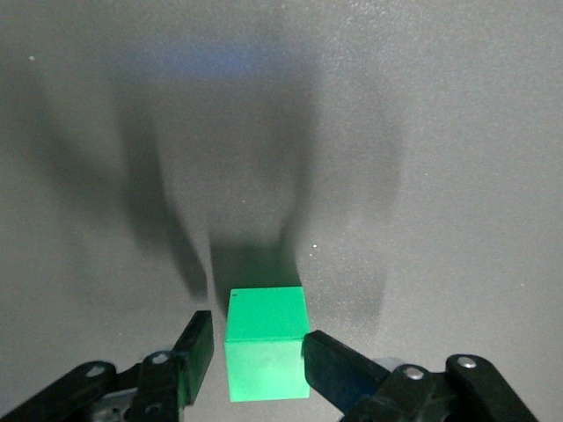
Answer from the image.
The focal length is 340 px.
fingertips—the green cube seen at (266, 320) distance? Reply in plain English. Straight-line range from the fingertips to the green cube seen at (266, 320): 1.2 inches.
